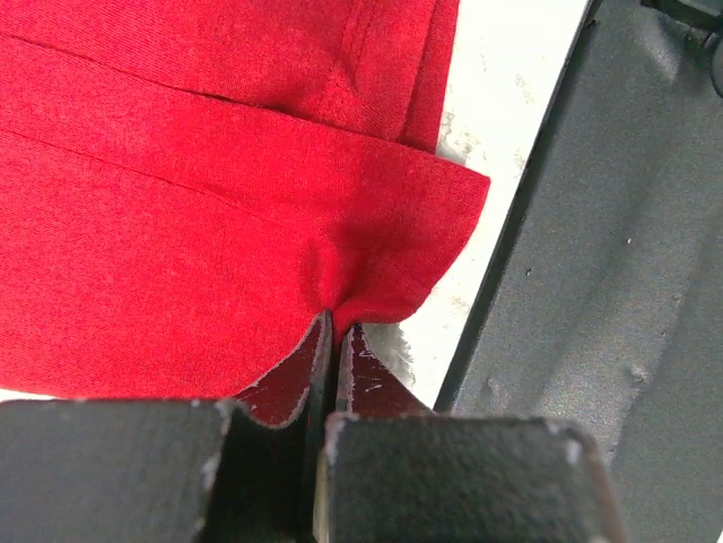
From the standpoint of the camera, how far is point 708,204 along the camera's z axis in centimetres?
15.1

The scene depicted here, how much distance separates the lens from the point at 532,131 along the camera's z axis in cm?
14.7

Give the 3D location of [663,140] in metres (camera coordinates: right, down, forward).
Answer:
(0.102, -0.045, 0.147)

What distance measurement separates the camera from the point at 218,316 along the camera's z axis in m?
0.15

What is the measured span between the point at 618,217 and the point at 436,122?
0.233 ft

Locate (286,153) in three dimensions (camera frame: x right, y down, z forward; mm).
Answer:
(-23, -38, 138)

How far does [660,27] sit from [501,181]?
0.228ft

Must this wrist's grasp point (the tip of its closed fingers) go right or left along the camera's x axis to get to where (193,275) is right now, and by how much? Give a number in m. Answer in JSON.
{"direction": "left", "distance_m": 0.050}

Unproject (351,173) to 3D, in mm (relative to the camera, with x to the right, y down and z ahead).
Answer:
(-2, -31, 137)

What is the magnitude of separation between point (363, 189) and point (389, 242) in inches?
0.76

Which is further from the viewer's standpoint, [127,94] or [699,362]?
[699,362]

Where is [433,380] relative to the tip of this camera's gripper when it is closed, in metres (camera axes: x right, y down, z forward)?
(0.032, 0.020, 0.009)

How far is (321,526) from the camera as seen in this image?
80 millimetres

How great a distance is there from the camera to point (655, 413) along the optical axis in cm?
16.2

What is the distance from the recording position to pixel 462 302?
15.5cm

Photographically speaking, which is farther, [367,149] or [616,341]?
[616,341]

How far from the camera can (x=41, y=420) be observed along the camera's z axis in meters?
0.03

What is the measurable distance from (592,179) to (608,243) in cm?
2.3

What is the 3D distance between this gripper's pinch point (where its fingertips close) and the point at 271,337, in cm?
2.4

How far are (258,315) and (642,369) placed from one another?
0.14m

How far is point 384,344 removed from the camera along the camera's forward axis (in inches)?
6.15

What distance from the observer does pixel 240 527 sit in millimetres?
42

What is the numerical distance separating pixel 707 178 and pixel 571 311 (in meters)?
0.06

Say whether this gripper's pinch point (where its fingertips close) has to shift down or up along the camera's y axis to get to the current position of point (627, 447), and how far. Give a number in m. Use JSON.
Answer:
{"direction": "down", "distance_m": 0.047}
